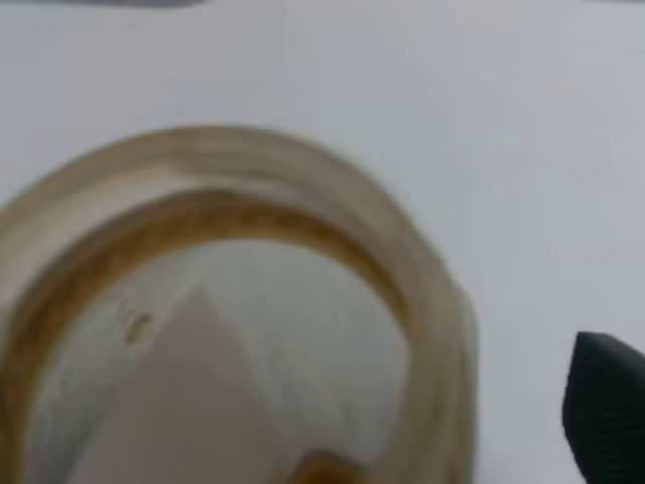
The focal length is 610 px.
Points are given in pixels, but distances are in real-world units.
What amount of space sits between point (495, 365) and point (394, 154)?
0.09m

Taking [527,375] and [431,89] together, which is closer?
[527,375]

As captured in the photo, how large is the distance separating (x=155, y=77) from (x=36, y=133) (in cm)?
5.5

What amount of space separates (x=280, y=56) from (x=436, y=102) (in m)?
0.07

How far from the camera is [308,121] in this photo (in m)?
0.25

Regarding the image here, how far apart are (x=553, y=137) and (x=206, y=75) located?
148 mm

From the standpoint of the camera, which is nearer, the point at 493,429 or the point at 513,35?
the point at 493,429

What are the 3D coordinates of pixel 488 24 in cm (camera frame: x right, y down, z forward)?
(7.6, -10.1, 28.7)

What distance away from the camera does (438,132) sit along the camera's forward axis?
0.25 metres

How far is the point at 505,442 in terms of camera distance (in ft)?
0.56

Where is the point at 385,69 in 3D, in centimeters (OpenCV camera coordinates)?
(2.7, -7.7, 27.2)

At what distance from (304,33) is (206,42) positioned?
4.6cm

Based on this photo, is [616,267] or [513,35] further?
[513,35]

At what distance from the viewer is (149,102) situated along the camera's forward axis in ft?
0.86

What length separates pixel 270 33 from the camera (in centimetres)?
29.0

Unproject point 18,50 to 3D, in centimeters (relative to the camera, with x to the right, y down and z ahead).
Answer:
(-14.0, -8.8, 28.4)

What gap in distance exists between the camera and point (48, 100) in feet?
0.86

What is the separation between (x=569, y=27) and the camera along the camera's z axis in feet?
0.93

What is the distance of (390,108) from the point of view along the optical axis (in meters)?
0.26

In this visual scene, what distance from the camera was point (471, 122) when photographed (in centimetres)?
24.8

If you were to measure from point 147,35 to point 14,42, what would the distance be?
0.202ft
